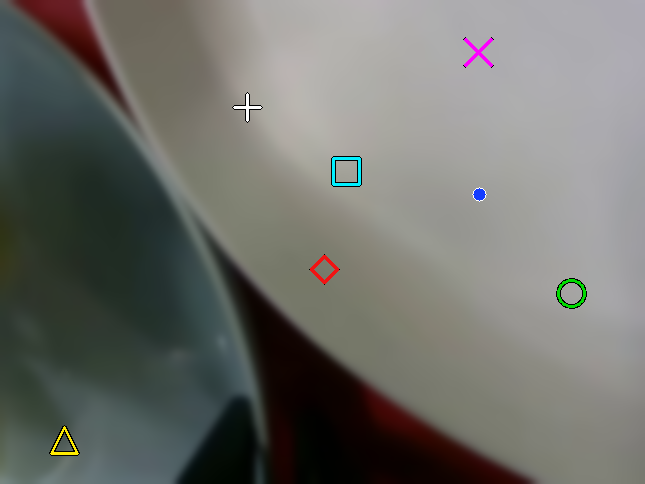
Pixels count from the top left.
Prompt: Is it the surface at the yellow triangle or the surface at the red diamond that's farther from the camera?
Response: The surface at the yellow triangle is the farther one.

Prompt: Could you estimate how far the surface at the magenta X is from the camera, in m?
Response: Estimated at 0.077 m.

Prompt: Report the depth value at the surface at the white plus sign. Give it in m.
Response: Somewhere near 0.085 m.

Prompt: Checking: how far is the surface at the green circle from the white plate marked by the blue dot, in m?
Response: It comes to 0.020 m.

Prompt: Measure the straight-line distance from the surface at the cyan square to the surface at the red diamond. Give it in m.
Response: That's roughly 0.017 m.

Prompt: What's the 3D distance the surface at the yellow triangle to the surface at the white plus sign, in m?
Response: They're about 0.086 m apart.

